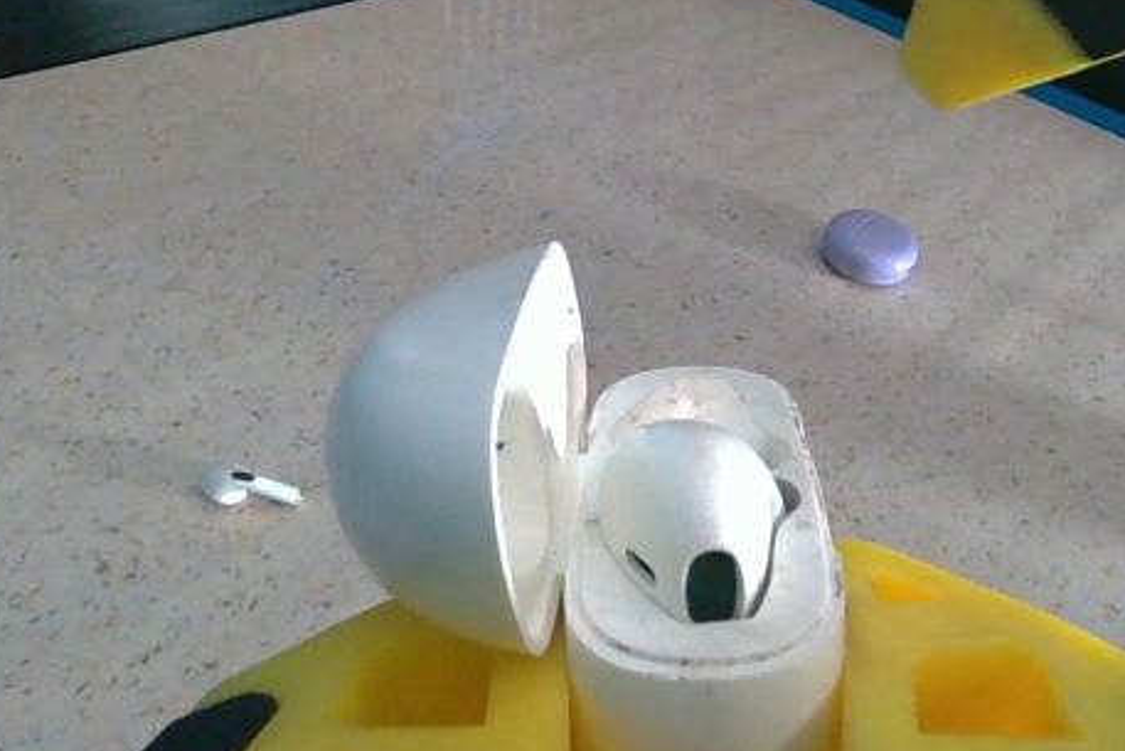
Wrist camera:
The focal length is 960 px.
> What does the small disc measure across in millimetres?
Maybe 50mm.
> What's farther from the viewpoint: the charging case or the small disc?
The small disc lies farther out.
